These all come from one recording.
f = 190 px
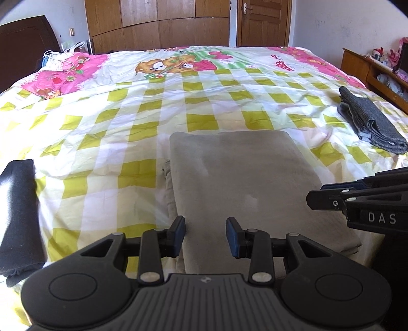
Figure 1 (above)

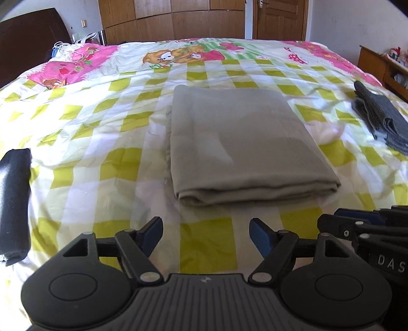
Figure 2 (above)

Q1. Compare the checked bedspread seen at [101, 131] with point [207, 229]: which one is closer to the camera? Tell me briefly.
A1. Pretty sure it's point [207, 229].

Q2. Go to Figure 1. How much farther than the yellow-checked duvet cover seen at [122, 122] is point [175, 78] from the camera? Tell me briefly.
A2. Looks like 19.3 cm.

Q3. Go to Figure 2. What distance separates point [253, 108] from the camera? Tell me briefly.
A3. It's roughly 27.7 cm from the lens.

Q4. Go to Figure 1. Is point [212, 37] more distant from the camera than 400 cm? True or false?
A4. False.

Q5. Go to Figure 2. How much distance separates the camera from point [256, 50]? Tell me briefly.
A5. 66.9 cm from the camera.

